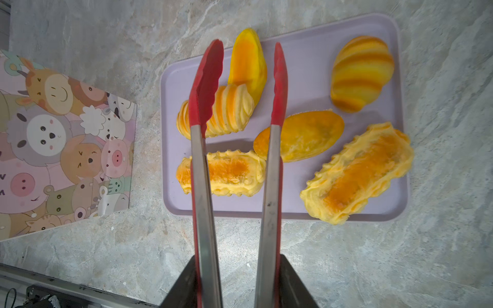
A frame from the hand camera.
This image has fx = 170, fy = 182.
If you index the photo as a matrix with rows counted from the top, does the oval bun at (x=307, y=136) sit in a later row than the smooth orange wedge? Yes.
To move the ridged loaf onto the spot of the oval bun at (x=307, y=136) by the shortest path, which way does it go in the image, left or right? Right.
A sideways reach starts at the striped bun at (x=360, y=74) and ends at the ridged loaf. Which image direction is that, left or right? Left.
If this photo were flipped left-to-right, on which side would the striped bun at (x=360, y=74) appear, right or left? Left.
